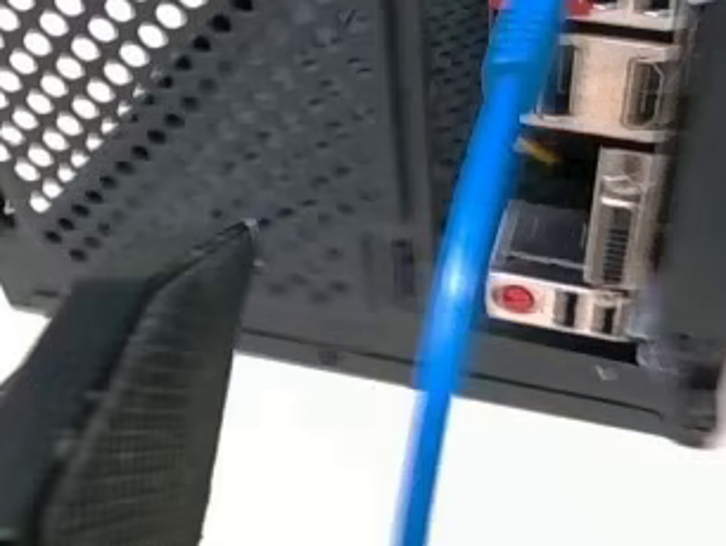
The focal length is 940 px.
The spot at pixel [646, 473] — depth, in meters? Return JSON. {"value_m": 0.225}
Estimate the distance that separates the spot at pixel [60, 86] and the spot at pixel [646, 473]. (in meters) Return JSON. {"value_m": 0.159}
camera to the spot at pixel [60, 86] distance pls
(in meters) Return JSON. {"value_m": 0.201}
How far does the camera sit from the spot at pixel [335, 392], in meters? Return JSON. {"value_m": 0.250}
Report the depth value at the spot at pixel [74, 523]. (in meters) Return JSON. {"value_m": 0.065}
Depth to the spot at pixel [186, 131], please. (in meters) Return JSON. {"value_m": 0.200}
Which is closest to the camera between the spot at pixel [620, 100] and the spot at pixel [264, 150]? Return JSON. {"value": "spot at pixel [620, 100]"}
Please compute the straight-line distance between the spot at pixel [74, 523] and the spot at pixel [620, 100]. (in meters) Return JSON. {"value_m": 0.129}
